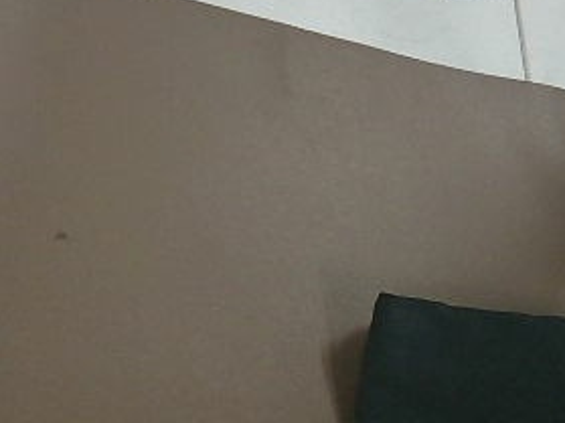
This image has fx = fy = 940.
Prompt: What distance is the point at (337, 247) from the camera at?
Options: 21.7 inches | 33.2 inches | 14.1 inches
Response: 14.1 inches

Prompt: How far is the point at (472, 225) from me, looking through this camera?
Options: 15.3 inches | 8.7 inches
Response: 15.3 inches

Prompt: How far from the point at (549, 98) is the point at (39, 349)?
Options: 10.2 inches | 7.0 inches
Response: 10.2 inches

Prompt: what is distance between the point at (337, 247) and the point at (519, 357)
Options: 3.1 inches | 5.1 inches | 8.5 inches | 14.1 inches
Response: 3.1 inches

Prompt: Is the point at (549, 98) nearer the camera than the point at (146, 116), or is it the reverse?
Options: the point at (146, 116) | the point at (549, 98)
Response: the point at (146, 116)

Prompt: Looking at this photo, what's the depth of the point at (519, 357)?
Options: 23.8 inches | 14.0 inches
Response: 14.0 inches

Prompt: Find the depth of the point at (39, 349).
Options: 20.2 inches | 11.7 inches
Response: 11.7 inches

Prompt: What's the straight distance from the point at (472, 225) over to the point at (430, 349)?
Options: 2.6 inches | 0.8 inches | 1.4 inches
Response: 2.6 inches

